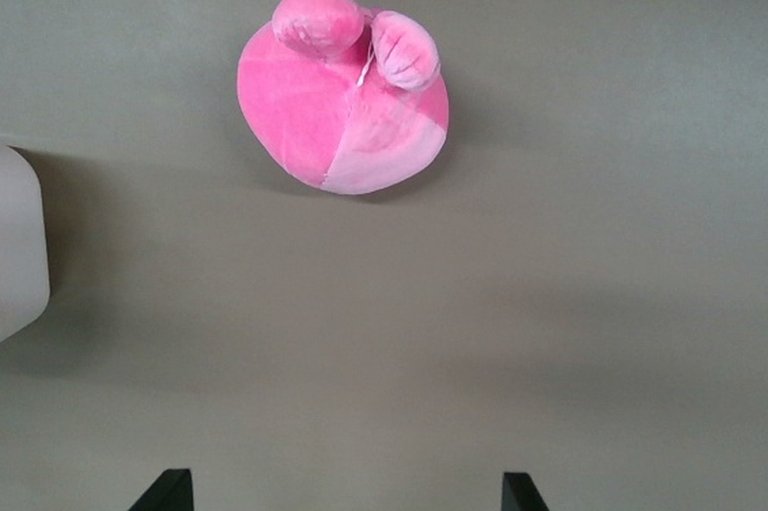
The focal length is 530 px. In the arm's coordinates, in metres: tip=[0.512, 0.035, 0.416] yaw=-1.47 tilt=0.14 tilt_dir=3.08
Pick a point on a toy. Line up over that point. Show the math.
Toy: at (348, 95)
Spot straight below the gripper: (382, 251)
Offset right in the image ~ -0.021 m
Offset up in the image ~ 0.143 m
Image right, in the arm's axes = (cos(yaw), sin(yaw)) = (cos(-1.47), sin(-1.47)) = (0.101, -0.995)
Image up, in the arm's axes = (-sin(yaw), cos(yaw)) = (0.995, 0.101)
Move = offset right * image right + offset up * image up = -0.021 * (0.101, -0.995) + 0.143 * (0.995, 0.101) = (0.140, 0.035) m
Goal = tip + move = (0.512, 0.035) + (0.140, 0.035) = (0.652, 0.070) m
Length of the move = sqrt(0.140**2 + 0.035**2) = 0.144 m
Lined up before the move (within 0.02 m)? 0.144 >= 0.02, so no
